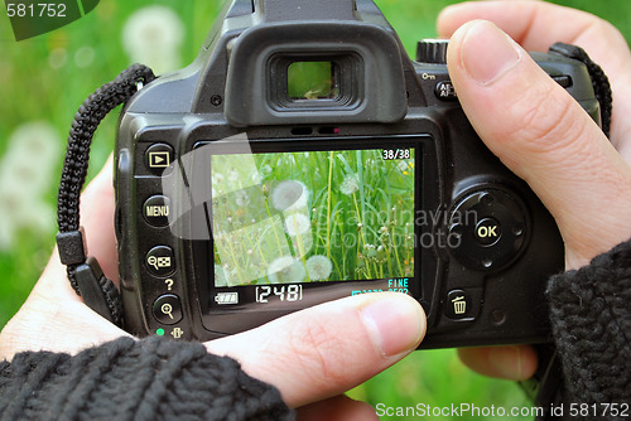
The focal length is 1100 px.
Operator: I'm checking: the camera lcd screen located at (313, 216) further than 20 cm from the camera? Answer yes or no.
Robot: yes
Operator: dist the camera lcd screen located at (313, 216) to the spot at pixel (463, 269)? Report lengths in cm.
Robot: 4.2
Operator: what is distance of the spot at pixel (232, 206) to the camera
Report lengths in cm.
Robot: 27.3
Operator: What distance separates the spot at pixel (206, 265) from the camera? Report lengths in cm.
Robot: 27.4
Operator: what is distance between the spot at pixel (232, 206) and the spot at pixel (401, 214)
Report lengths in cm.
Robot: 4.3
